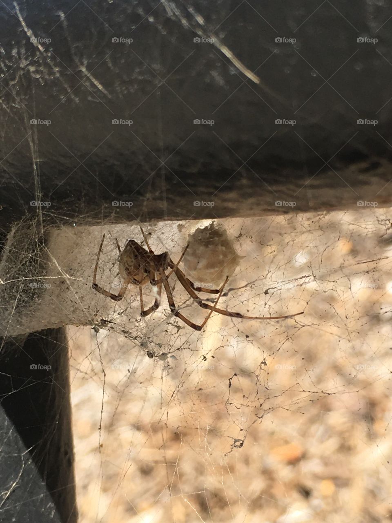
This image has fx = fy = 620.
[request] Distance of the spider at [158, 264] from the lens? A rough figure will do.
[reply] Its depth is about 10 cm.
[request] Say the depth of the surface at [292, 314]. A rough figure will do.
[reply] Looks like 11 cm.
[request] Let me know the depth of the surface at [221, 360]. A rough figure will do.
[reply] 11 cm.
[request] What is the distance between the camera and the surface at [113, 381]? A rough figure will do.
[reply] Looks like 11 cm.
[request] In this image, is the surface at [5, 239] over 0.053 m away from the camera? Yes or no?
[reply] Yes
